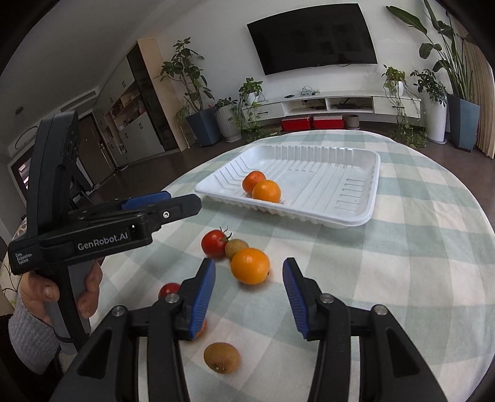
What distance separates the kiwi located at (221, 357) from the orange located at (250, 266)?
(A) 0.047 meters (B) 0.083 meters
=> (B)
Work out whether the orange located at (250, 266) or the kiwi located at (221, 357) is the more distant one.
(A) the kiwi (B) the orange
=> (B)
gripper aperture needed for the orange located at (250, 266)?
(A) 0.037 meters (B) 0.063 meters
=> (A)
